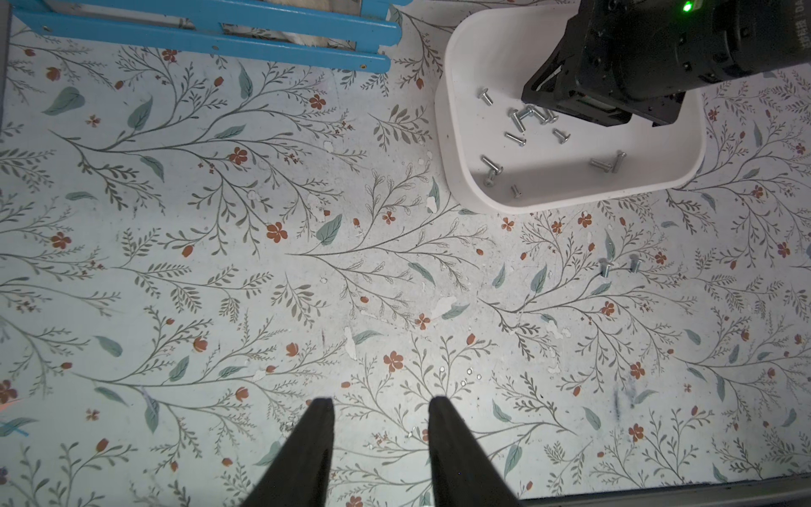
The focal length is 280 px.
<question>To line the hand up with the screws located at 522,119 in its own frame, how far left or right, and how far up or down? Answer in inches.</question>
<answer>right 5.8 in and up 2.7 in</answer>
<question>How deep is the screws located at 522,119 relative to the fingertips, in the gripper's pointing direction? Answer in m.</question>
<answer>0.274 m</answer>
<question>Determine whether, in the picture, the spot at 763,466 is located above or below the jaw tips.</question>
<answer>below</answer>
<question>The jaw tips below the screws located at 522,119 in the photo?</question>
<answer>yes</answer>
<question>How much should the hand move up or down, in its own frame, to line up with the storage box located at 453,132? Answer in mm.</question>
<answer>up 65 mm</answer>
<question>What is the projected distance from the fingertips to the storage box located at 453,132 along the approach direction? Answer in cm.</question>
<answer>19.2 cm</answer>
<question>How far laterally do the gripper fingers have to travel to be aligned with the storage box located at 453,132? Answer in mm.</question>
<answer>right 54 mm</answer>
